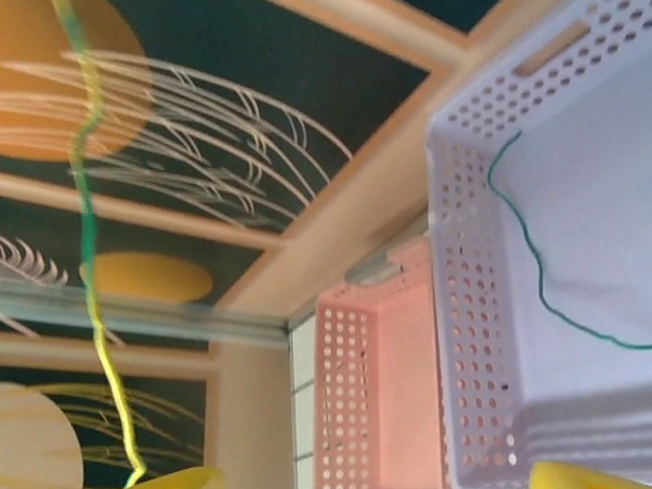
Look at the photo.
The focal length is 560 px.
What's the range from the camera to pixel column 644, row 157?

15.8 inches.

Please identify which of pixel column 524, row 458 and pixel column 531, row 174 is nearest the camera.

Pixel column 524, row 458.

how far is it pixel column 378, row 419 to pixel column 481, row 140

12.8 inches.

I'd like to know the distance between pixel column 89, row 355 and pixel column 524, row 458.

24.9 inches.

Work out how far pixel column 378, row 419 is from the camera's viewpoint.

24.6 inches.

From where the camera stands, is pixel column 374, row 142 or pixel column 89, row 355 closer?

Pixel column 374, row 142.

How far are pixel column 374, row 142 and pixel column 531, row 174 from each other?

6.0 inches.

